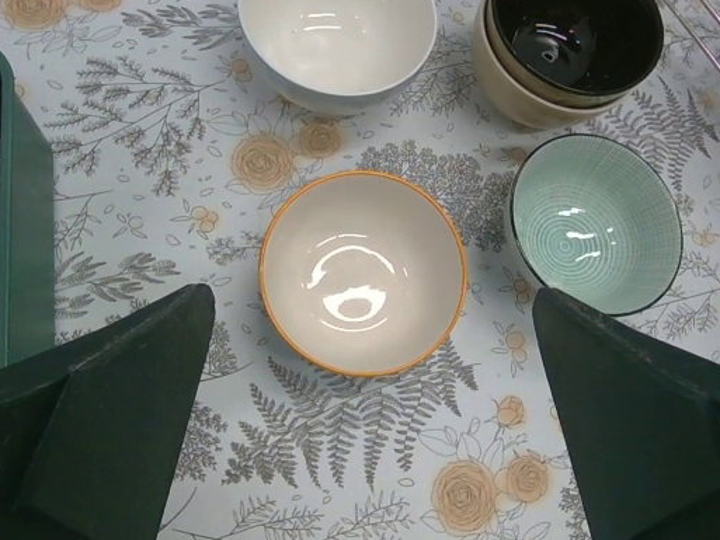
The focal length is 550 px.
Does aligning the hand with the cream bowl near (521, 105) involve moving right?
Yes.

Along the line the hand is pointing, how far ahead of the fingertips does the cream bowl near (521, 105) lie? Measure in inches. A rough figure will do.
8

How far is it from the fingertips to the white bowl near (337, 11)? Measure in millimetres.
270

